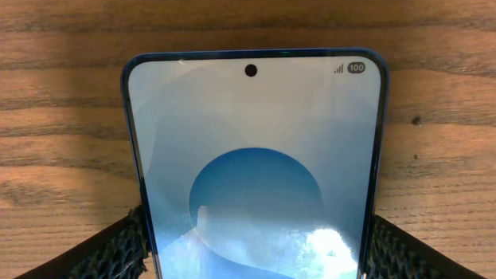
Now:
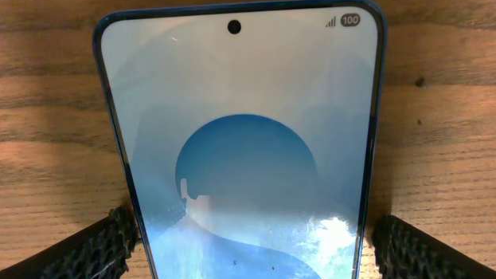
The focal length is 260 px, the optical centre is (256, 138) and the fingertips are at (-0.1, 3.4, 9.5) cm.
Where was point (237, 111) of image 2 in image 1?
[250, 145]
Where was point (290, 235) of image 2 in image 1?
[296, 260]
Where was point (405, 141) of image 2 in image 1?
[402, 174]
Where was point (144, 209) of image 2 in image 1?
[155, 221]
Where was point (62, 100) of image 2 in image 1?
[83, 130]
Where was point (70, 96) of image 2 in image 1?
[91, 127]
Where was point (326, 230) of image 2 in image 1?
[330, 257]
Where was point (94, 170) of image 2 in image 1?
[108, 194]
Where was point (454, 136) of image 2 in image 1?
[449, 171]
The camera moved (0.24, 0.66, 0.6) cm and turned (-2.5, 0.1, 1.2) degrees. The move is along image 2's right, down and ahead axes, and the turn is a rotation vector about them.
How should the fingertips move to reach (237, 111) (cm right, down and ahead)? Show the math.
Match in image 1: (250, 145)
Lens distortion: small
With the camera's turn undone = (250, 145) rotated by (2.5, -0.1, -1.2) degrees = (250, 134)
Parallax in y = 134 - 111 = 23 px
Pixels from centre = 134 - 138 = -4 px
Depth = (focal length * move down - pixels from centre * move ahead) / parallax = (260 * 0.66 - (-4) * 0.6) / 23 = (171.6 - (-2.4)) / 23 = 174 / 23 = 7.6 cm
Right of the camera = (x - centre x) * depth / focal length = (237 - 256) * 7.6 / 260 = -0.6 cm
Down from the camera = (y - centre y) * depth / focal length = (111 - 138) * 7.6 / 260 = -0.8 cm
Offset = (right, down, depth) - fingertips = (-0.6, -0.8, 7.6) - (-0.1, 3.4, 9.5) = (-0.5, -4.2, -1.9) cm
Is that point where the fingertips would close? no
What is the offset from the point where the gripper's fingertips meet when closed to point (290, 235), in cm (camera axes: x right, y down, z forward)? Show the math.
Match in image 1: (296, 260)
Lens distortion: small
With the camera's turn undone = (296, 260) rotated by (2.5, -0.1, -1.2) degrees = (297, 246)
Parallax in y = 246 - 235 = 11 px
Pixels from centre = 246 - 138 = 108 px
Depth = (focal length * move down - pixels from centre * move ahead) / parallax = (260 * 0.66 - 108 * 0.6) / 11 = (171.6 - 64.8) / 11 = 106.8 / 11 = 9.7 cm
Right of the camera = (x - centre x) * depth / focal length = (290 - 256) * 9.7 / 260 = 1.3 cm
Down from the camera = (y - centre y) * depth / focal length = (235 - 138) * 9.7 / 260 = 3.6 cm
Offset = (right, down, depth) - fingertips = (1.3, 3.6, 9.7) - (-0.1, 3.4, 9.5) = (1.4, 0.2, 0.2) cm
Is that point where the fingertips would close? yes
